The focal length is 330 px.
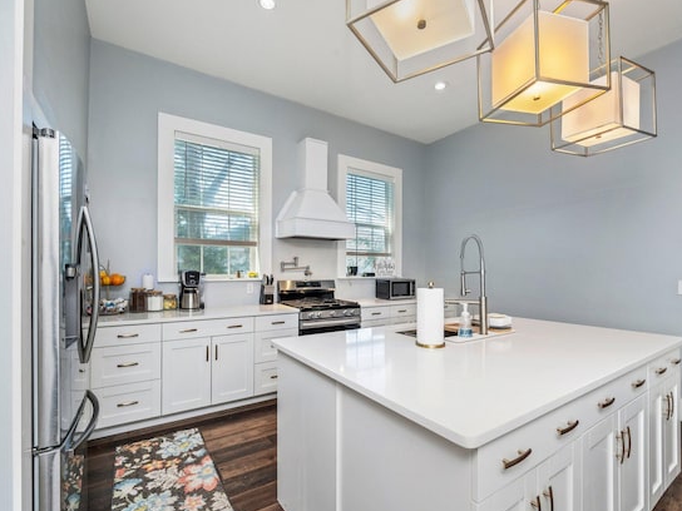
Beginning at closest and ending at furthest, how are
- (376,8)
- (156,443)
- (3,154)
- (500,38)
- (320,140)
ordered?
(3,154) < (376,8) < (156,443) < (500,38) < (320,140)

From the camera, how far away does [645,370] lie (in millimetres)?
1581

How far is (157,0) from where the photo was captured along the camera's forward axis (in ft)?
8.19

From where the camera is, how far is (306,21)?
8.80 feet

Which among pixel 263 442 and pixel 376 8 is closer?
pixel 376 8

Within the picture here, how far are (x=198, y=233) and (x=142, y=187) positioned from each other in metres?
0.65

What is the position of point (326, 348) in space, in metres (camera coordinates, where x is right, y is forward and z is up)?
(-0.07, 1.61, -0.45)

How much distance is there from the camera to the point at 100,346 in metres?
2.42

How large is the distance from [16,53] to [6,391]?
88cm

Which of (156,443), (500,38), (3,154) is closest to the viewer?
(3,154)

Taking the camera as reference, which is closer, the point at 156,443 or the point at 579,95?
the point at 579,95

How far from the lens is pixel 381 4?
1.12 m

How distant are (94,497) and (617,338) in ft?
9.94

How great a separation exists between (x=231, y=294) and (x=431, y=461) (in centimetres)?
296

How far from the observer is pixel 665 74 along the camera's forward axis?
2883 millimetres

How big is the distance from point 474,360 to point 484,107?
11.9 ft

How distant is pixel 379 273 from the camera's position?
478 cm

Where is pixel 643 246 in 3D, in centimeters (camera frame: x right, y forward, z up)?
(274, 297, 9)

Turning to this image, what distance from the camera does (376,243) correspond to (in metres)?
4.91

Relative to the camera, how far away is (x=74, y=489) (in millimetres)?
1319

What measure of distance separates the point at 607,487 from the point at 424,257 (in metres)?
4.12

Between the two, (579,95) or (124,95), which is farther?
(124,95)

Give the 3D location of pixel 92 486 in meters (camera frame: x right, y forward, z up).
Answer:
(-1.43, 1.94, -1.33)
